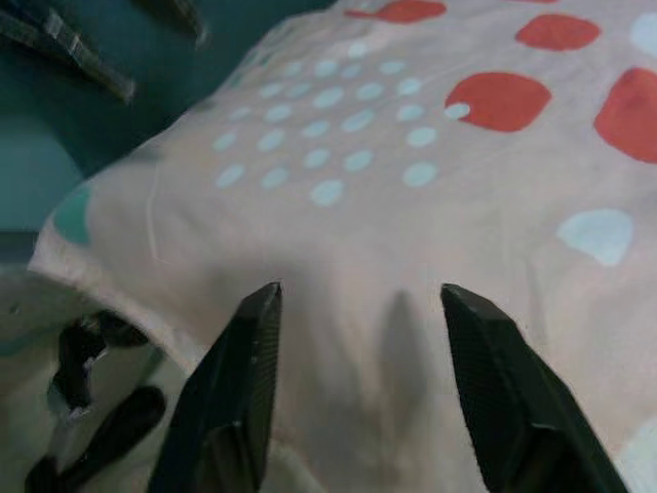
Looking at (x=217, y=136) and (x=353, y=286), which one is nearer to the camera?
(x=353, y=286)

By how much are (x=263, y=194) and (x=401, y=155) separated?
59 mm

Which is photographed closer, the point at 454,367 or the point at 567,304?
the point at 454,367

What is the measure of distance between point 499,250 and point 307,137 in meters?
0.099

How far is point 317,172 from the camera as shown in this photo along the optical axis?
0.583 ft

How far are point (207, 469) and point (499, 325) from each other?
0.060 m

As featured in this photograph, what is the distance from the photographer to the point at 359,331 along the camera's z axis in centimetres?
14.6

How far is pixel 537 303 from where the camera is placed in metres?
0.130

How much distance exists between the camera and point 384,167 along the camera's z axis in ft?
0.554

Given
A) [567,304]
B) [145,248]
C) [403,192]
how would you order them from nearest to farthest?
[567,304] < [403,192] < [145,248]

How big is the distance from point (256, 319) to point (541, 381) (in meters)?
0.056

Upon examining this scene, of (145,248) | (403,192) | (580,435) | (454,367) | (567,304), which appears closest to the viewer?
(580,435)

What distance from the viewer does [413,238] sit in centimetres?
14.8

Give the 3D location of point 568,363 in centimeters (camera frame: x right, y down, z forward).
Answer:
(7.1, 3.5, 12.3)

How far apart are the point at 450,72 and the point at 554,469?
0.554ft

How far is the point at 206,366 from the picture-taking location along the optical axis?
79mm

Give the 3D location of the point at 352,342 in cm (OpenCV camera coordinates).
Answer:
(0.9, 3.4, 14.7)

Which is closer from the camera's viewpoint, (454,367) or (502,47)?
(454,367)

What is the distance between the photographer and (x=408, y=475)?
0.465ft

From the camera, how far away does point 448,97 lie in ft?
0.598

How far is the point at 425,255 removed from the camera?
14.5 centimetres

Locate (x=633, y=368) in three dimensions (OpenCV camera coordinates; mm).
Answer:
(88, 36, 120)

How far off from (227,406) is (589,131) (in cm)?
15.9
